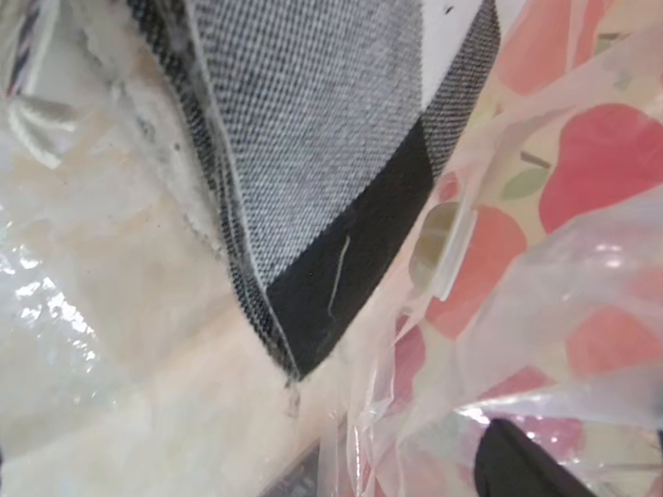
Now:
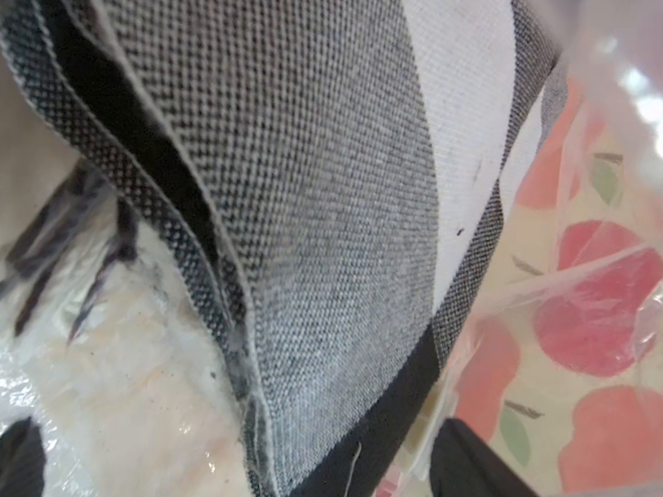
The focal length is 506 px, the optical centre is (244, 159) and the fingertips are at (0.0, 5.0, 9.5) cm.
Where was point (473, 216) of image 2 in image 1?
[464, 1]
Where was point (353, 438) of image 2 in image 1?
[339, 229]
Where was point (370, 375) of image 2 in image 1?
[353, 155]
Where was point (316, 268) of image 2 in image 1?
out of view
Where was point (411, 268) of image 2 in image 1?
[391, 22]
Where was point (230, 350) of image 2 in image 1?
[176, 62]
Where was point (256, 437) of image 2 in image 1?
[226, 199]
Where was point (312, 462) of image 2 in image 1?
[295, 247]
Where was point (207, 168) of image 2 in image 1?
out of view
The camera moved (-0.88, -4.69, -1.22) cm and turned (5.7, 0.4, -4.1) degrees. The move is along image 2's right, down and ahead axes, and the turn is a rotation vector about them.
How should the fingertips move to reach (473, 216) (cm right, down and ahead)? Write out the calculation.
Same point in image 1: (464, 1)
Lens distortion: small
With the camera's turn undone = (464, 1) rotated by (-5.7, -0.4, 4.1) degrees = (463, 70)
Disparity in y = 70 − 216 = -146 px
Pixels from centre = 70 − 159 = -89 px
Depth = (focal length × move down − pixels from centre × move ahead) / disparity = (506 × (-4.69) − (-89) × (-1.22)) / (-146) = (-2373.14 − 108.58) / (-146) = -2481.72 / (-146) = 17.0 cm
Right of the camera = (x − centre x) × depth / focal length = (473 − 244) × 17.0 / 506 = 7.7 cm
Down from the camera = (y − centre y) × depth / focal length = (216 − 159) × 17.0 / 506 = 1.9 cm
Offset = (right, down, depth) − fingertips = (7.7, 1.9, 17.0) − (0.0, 5.0, 9.5) = (7.7, -3.1, 7.5) cm
Would closing now pinch that exact spot? no
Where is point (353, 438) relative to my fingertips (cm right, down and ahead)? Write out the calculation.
Same point in image 1: (339, 229)
Lens distortion: small, but non-square pixels can throw off triangulation
Depth ≈ 16.0 cm
Right of the camera ≈ 3.5 cm
Down from the camera ≈ 8.3 cm
Offset = (right, down, depth) − fingertips = (3.5, 8.3, 16.0) − (0.0, 5.0, 9.5) = (3.5, 3.3, 6.5) cm
Would closing now pinch that exact spot? no
